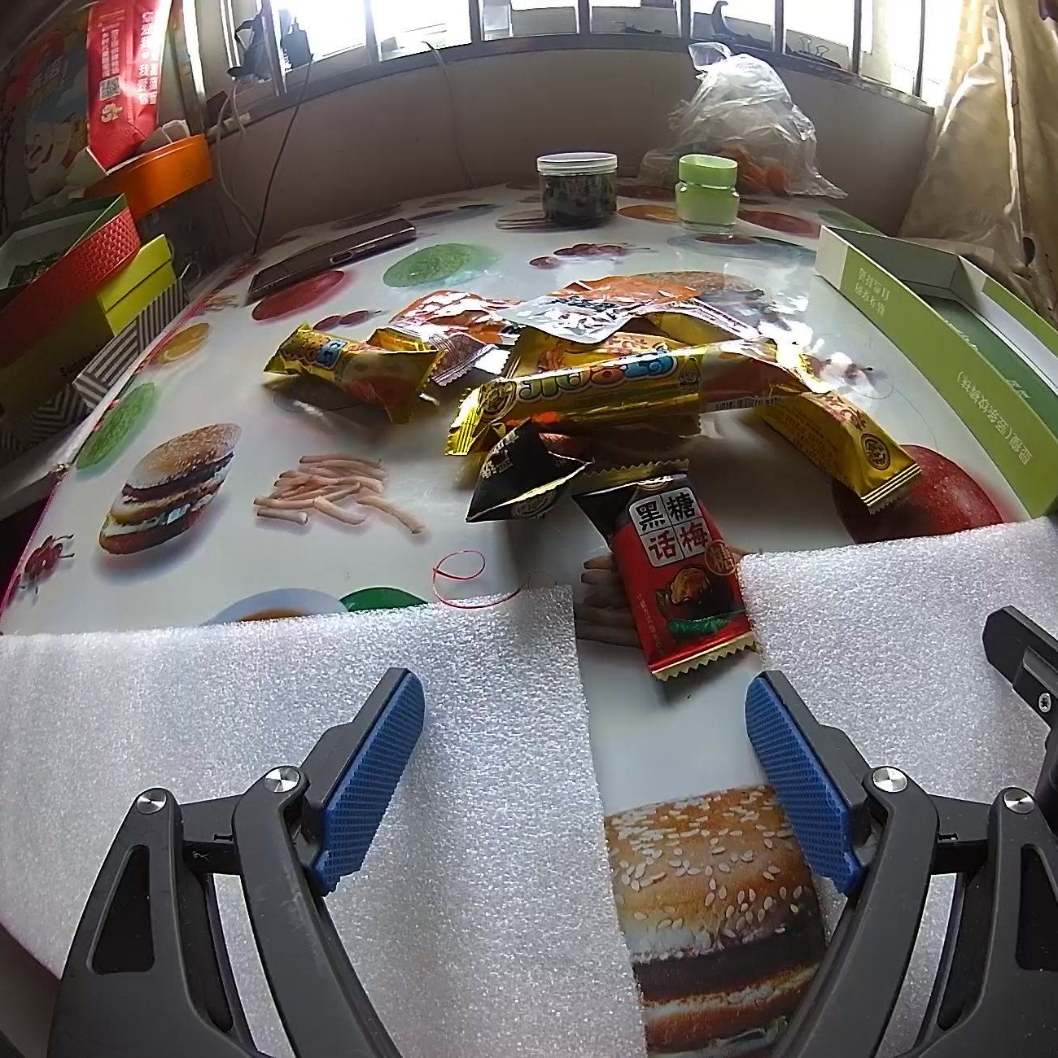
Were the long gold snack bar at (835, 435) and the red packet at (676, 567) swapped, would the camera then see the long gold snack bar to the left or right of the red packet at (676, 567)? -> left
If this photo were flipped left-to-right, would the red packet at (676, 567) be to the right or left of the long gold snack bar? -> right
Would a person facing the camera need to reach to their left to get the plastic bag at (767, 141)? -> yes
